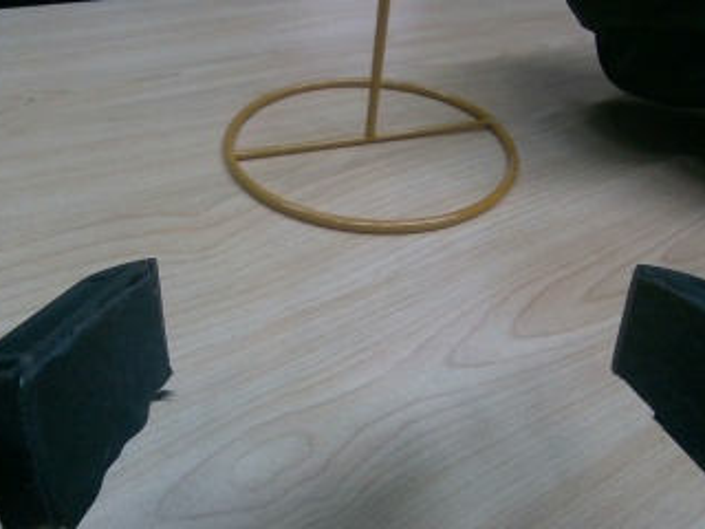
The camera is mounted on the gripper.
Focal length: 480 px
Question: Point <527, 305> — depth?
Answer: About 18.6 centimetres from the camera.

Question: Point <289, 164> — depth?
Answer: About 25.1 centimetres from the camera.

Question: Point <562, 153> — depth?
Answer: About 27.5 centimetres from the camera.

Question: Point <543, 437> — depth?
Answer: About 14.5 centimetres from the camera.

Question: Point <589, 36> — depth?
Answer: About 43.6 centimetres from the camera.

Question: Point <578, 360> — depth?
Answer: About 16.7 centimetres from the camera.

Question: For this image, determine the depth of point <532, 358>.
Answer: It's roughly 16.7 centimetres from the lens.

